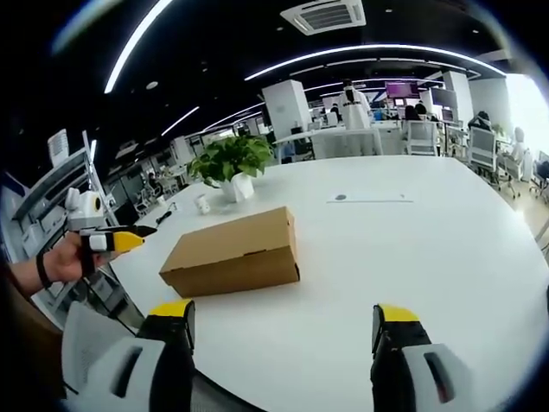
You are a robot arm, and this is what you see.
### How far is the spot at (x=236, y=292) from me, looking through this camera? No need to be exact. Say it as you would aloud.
thirty-four centimetres

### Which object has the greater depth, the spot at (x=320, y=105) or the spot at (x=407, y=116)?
the spot at (x=320, y=105)

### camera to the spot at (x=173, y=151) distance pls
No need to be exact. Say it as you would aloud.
five hundred eighty-two centimetres

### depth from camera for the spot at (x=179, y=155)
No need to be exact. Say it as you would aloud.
five hundred ninety-four centimetres

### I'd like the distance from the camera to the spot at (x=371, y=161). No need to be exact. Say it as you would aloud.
eighty-seven centimetres

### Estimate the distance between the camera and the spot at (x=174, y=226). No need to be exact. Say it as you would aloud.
eighty-three centimetres

